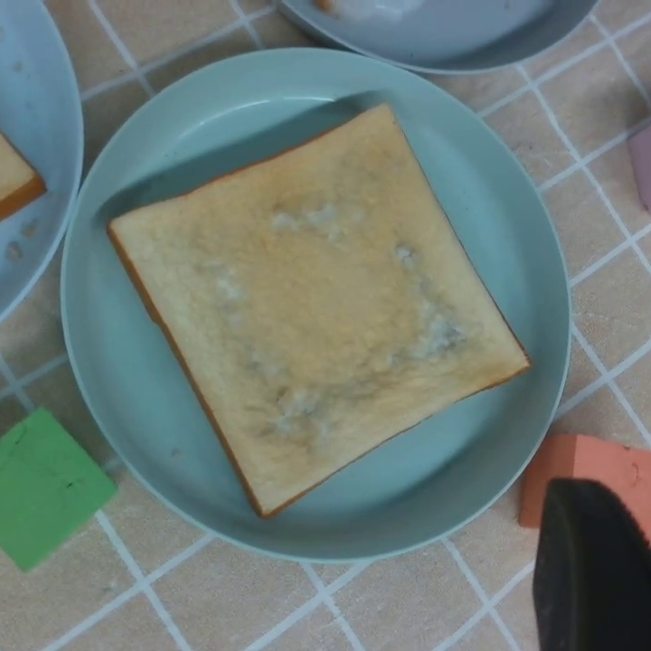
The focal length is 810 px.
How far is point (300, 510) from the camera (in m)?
0.29
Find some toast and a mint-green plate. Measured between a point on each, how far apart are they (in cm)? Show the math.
Toast: at (325, 313), depth ≈ 29.0 cm
Mint-green plate: at (261, 100), depth ≈ 31.3 cm
Difference in the image plane ≈ 8.6 cm
Depth difference = 31.3 - 29.0 = 2.3 cm
Total distance = sqrt(difference in the image plane^2 + depth difference^2) = sqrt(8.6^2 + 2.3^2) = 8.9 cm
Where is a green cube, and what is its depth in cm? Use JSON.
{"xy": [33, 489], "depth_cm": 24.0}
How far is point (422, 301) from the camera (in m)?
0.30
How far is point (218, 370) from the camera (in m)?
0.28
